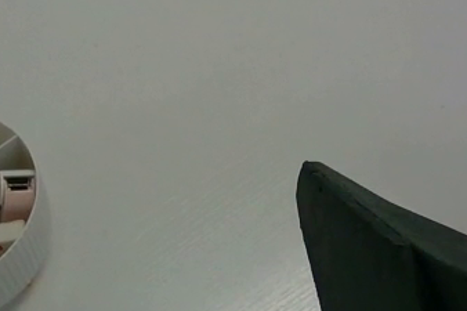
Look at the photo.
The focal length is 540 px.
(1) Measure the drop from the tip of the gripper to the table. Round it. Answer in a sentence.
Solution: I'd estimate 31 cm.
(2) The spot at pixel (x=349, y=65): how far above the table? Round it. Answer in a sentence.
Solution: It's 0 cm up.
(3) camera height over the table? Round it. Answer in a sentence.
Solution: The camera is at 44 cm.
